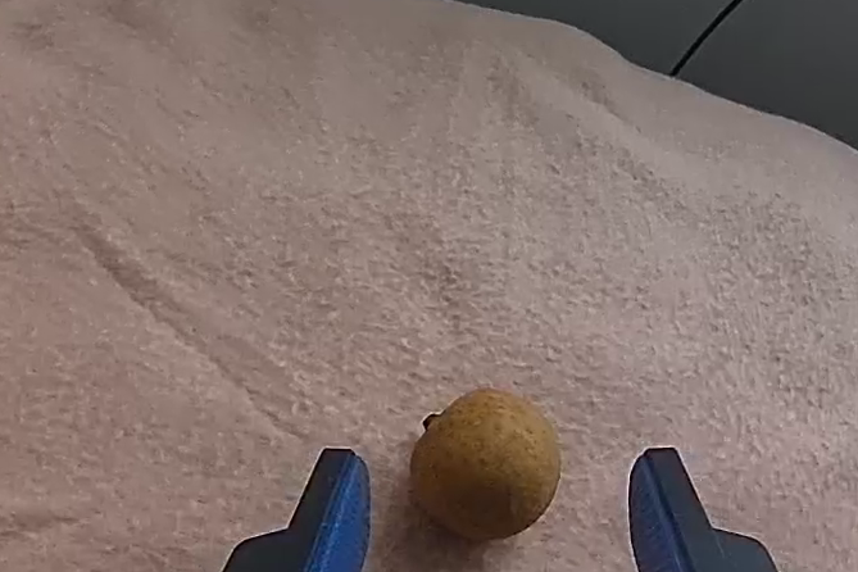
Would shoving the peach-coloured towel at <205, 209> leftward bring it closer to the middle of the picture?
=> no
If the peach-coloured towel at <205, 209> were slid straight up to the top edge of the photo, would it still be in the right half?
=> no
